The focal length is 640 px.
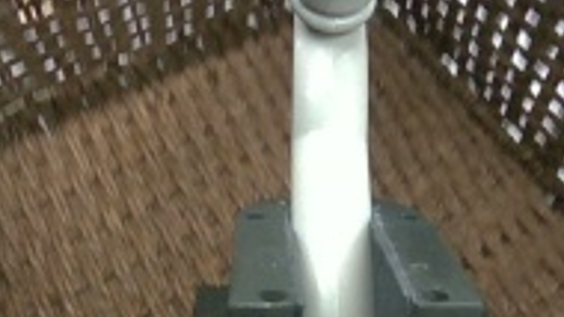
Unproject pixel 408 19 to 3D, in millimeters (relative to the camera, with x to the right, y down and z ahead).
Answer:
(66, -73, 346)

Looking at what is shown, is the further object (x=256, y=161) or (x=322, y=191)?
(x=256, y=161)

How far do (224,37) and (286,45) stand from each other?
34 millimetres

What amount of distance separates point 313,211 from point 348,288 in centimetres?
1.6

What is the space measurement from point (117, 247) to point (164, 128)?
0.068 m

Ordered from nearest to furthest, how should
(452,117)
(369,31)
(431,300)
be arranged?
(431,300), (452,117), (369,31)

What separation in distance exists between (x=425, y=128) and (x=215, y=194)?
0.107 m

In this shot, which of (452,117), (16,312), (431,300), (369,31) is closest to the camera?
(431,300)

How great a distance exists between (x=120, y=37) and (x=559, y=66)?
0.671 feet

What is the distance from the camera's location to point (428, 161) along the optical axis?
306mm

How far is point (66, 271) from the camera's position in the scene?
276 millimetres

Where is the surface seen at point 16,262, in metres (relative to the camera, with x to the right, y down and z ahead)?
(-0.117, 0.046, 0.278)

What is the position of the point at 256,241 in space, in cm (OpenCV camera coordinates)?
(-0.4, 1.3, 9.6)

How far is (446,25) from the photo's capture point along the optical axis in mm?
315

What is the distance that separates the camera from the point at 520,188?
0.969 ft

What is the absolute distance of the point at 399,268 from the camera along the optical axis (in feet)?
0.282

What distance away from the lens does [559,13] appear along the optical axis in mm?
244

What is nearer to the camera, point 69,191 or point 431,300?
point 431,300

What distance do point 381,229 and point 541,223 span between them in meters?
0.212

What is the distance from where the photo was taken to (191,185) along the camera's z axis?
0.988 feet

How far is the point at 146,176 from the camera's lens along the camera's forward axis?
0.999 feet

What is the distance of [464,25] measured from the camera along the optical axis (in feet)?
0.988
